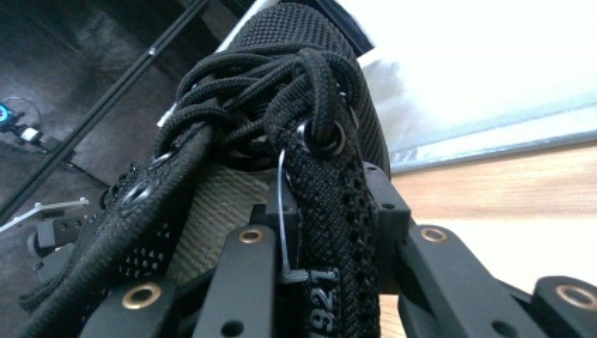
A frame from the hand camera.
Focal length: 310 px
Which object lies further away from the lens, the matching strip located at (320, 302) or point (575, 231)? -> Of the two, the matching strip located at (320, 302) and point (575, 231), the farther is point (575, 231).
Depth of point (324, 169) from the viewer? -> The distance from the camera to point (324, 169) comes out to 0.076 metres.
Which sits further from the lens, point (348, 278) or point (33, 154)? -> Looking at point (33, 154) and point (348, 278), the one further back is point (33, 154).
